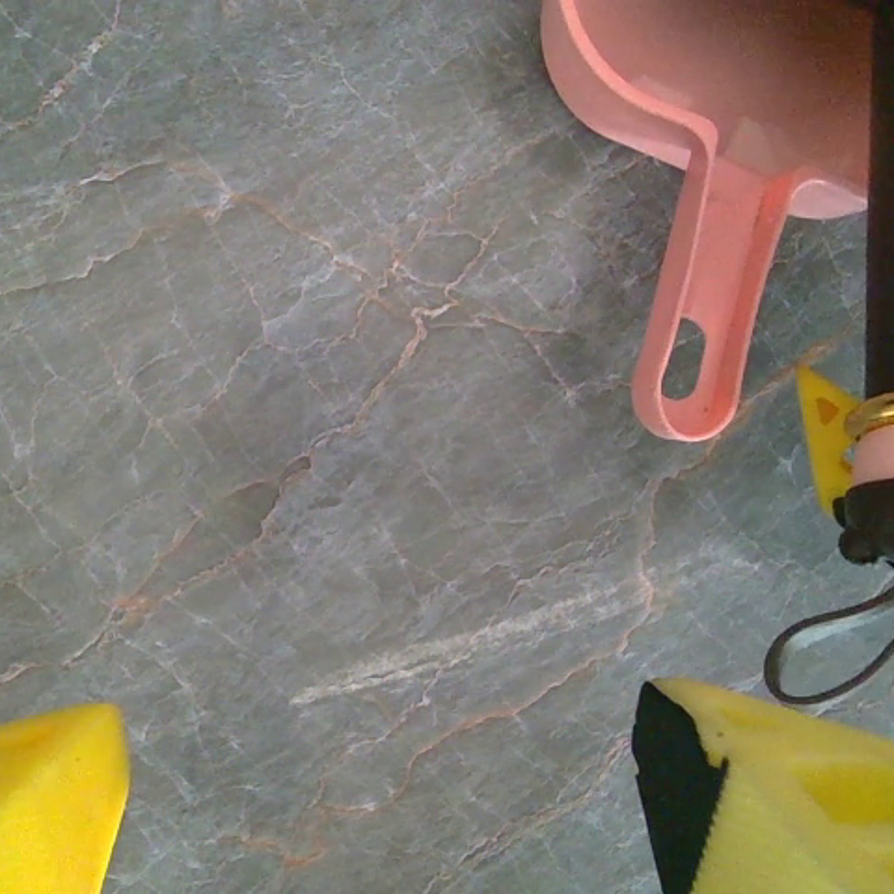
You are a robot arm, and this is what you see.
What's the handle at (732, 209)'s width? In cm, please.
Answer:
2.7 cm
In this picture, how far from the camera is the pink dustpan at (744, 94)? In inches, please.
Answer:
8.7 in
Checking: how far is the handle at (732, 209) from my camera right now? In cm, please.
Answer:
20.6 cm
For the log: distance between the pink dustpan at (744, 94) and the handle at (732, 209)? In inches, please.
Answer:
1.8 in
